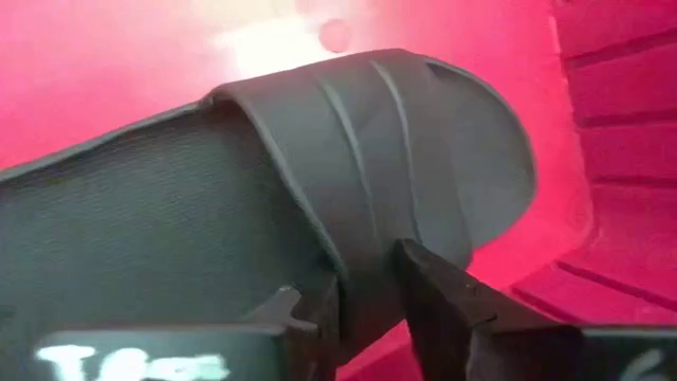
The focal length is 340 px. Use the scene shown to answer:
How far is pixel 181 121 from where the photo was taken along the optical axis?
111 millimetres

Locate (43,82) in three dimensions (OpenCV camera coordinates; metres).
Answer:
(-0.103, -0.039, 0.119)

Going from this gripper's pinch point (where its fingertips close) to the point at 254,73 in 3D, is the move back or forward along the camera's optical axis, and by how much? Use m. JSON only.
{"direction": "forward", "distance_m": 0.029}

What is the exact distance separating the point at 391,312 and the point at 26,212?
0.11 metres

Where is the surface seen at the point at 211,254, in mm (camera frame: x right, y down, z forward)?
(-44, 21, 117)

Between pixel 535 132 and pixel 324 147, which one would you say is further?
pixel 535 132

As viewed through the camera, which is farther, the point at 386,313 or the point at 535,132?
the point at 535,132

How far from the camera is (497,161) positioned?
151 millimetres

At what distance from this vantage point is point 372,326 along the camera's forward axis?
0.10 meters

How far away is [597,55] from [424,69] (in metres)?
0.10

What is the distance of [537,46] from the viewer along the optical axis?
0.560 feet

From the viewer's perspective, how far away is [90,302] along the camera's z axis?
0.348 ft

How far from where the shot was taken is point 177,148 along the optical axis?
0.365ft

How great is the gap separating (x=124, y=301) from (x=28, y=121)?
0.07m

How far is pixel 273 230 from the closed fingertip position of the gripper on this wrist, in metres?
0.04

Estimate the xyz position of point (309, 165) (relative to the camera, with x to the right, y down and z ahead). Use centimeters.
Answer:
(-0.7, -0.7, 8.7)

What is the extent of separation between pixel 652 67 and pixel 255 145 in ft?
0.57

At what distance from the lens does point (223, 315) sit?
4.74 inches

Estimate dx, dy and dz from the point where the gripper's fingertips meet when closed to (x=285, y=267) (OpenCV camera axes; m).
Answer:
(-0.030, 0.008, 0.014)

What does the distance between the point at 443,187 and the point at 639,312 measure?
10.2cm

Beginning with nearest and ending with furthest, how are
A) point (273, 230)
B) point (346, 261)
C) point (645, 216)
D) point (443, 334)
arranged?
point (443, 334), point (346, 261), point (273, 230), point (645, 216)

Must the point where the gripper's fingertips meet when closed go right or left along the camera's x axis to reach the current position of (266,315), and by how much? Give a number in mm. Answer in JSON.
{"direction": "left", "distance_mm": 23}

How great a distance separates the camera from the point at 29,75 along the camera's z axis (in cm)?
11.8

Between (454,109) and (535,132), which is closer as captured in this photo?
(454,109)

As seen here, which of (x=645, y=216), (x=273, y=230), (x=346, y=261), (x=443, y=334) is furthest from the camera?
(x=645, y=216)

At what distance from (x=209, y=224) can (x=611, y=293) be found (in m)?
0.17

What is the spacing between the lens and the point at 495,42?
0.541 feet
